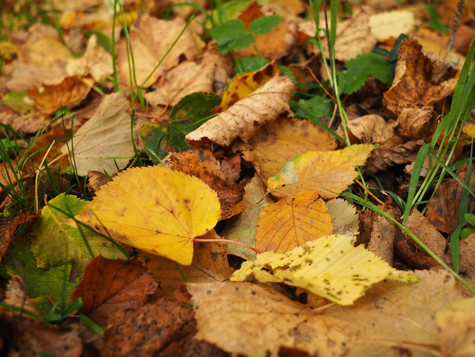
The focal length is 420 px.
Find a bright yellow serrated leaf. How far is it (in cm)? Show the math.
Position in the image: (324, 268)
Endpoints: (236, 271), (417, 277)
Size in the image = √((417 - 236)² + (277 - 271)²) = 181 px
Physical size ≈ 7.5 cm
Distance = focal length · physical size / size in the image = 420 · 7.5 / 181 = 17.4 cm
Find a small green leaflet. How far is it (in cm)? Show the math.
Position in the image: (363, 72)
Endpoints: (338, 82), (386, 63)
Size in the image = √((386 - 338)² + (82 - 63)²) = 52 px
Physical size ≈ 3.3 cm
Distance = focal length · physical size / size in the image = 420 · 3.3 / 52 = 26.7 cm
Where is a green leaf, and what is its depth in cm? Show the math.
Position in the image: (67, 237)
Endpoints: (38, 218), (124, 258)
Size in the image = √((124 - 38)² + (258 - 218)²) = 95 px
Physical size ≈ 4.5 cm
Distance = focal length · physical size / size in the image = 420 · 4.5 / 95 = 19.9 cm
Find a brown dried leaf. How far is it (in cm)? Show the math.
Position in the image: (246, 115)
Endpoints: (193, 144), (294, 86)
Size in the image = √((294 - 193)² + (144 - 86)²) = 116 px
Physical size ≈ 6.6 cm
Distance = focal length · physical size / size in the image = 420 · 6.6 / 116 = 23.9 cm
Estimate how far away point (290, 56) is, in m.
0.311
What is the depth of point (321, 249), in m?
0.180
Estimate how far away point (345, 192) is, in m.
0.216
